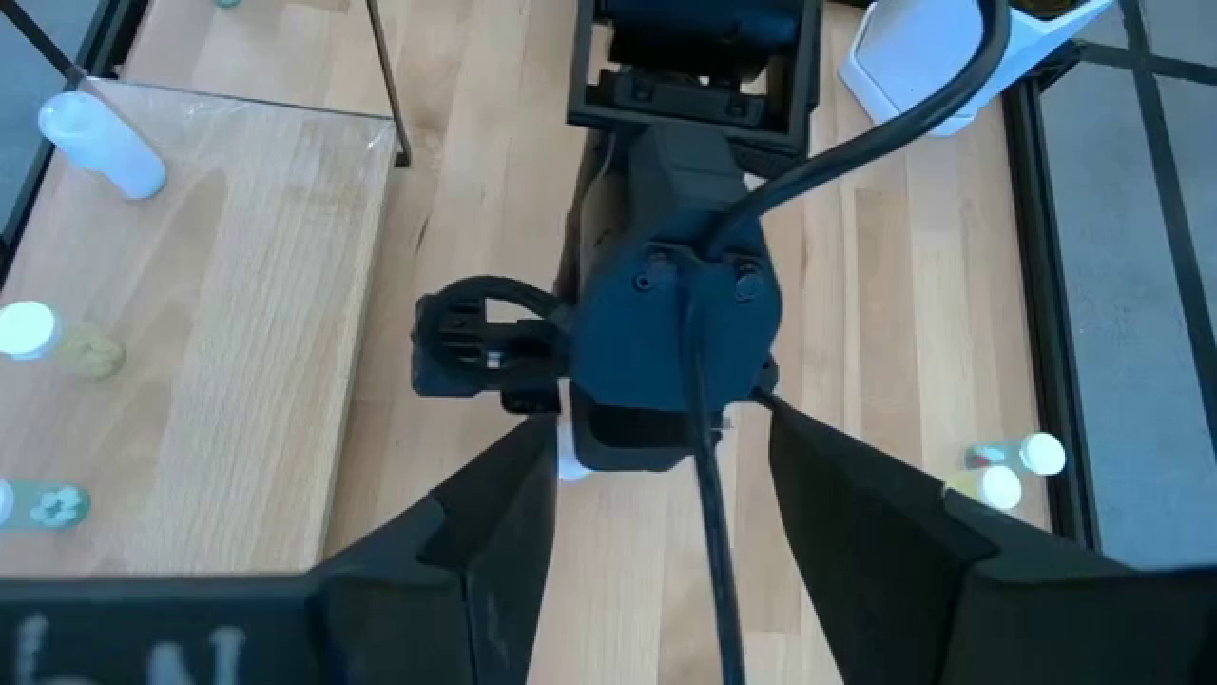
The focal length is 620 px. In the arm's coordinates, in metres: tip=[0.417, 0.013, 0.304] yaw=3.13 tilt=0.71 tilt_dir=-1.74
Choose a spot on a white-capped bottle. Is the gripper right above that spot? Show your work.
White-capped bottle: pixel (82, 126)
Going straight down, the gripper lands at: (559, 530)
Error right in the image ~ -0.264 m
Error up in the image ~ 0.196 m
Image right, in the arm's axes = (cos(yaw), sin(yaw)) = (cos(3.13), sin(3.13)) = (-1.000, 0.012)
Image up, in the arm's axes = (-sin(yaw), cos(yaw)) = (-0.012, -1.000)
Move = error right * image right + error up * image up = -0.264 * (-1.000, 0.012) + 0.196 * (-0.012, -1.000) = (0.262, -0.199) m
Target = tip + move = (0.417, 0.013) + (0.262, -0.199) = (0.679, -0.186) m
Distance to move = sqrt(0.262**2 + (-0.199)**2) = 0.329 m
Lined up (within 0.02 m)? 0.329 >= 0.02, so no
